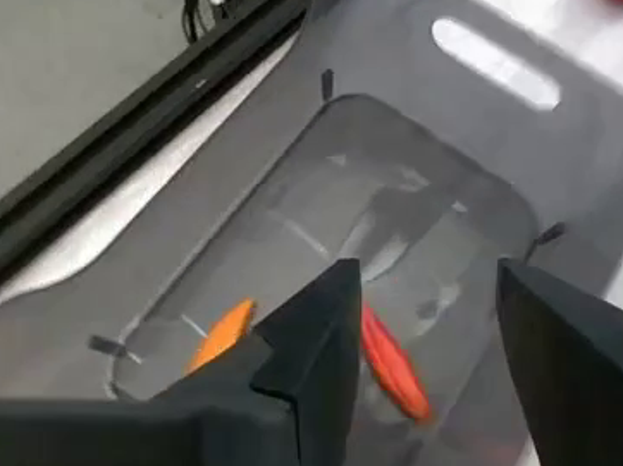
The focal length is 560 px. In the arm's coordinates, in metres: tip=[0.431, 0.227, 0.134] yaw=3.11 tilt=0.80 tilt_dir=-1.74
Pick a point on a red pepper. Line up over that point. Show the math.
Red pepper: at (386, 356)
Spot straight below the gripper: (361, 379)
Offset right in the image ≈ 0.009 m
Offset up in the image ≈ 0.007 m
Image right, in the arm's axes = (cos(yaw), sin(yaw)) = (cos(3.11), sin(3.11)) = (-1.000, 0.032)
Image up, in the arm's axes = (-sin(yaw), cos(yaw)) = (-0.032, -1.000)
Move = offset right × image right + offset up × image up = 0.009 × (-1.000, 0.032) + 0.007 × (-0.032, -1.000) = (-0.009, -0.007) m
New position = tip + move = (0.431, 0.227) + (-0.009, -0.007) = (0.422, 0.220) m
Length of the move = √((-0.009)² + (-0.007)²) = 0.011 m
Already lined up (within 0.02 m)? 0.011 < 0.02, so yes
